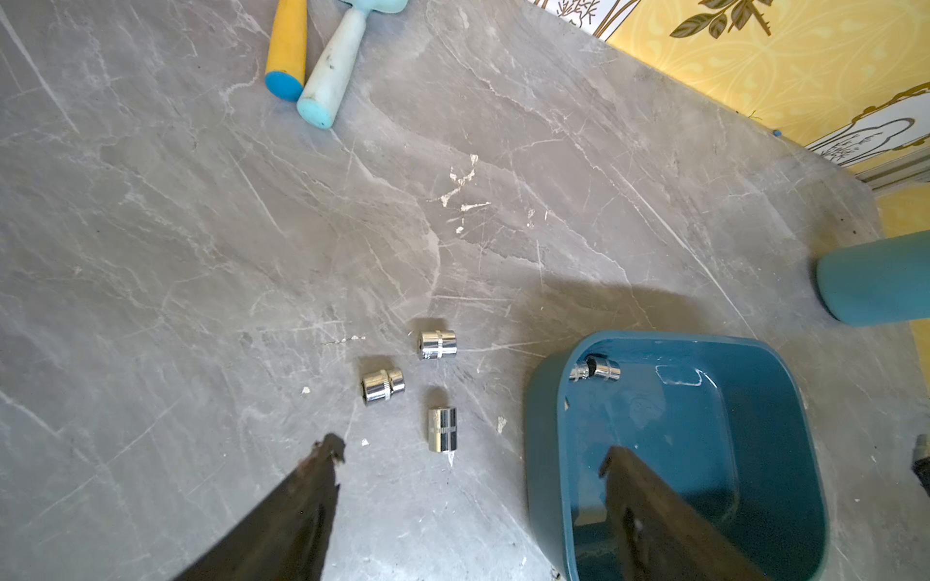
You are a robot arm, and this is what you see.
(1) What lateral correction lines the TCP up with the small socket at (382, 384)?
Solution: 54 mm to the left
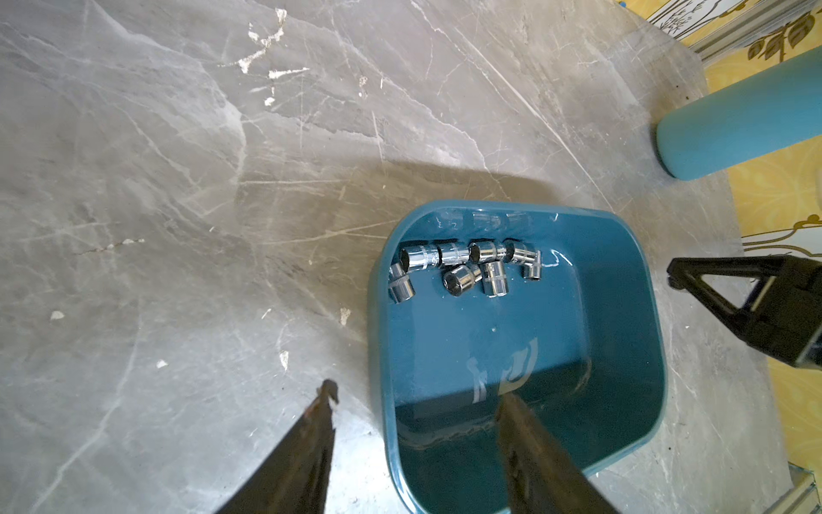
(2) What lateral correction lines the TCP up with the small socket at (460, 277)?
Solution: 37 mm to the right
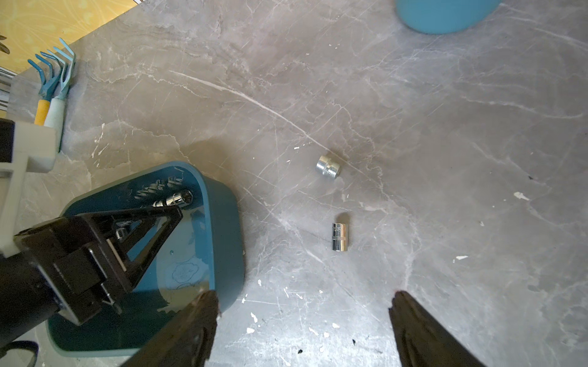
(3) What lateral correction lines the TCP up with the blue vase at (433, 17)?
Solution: 128 mm to the right
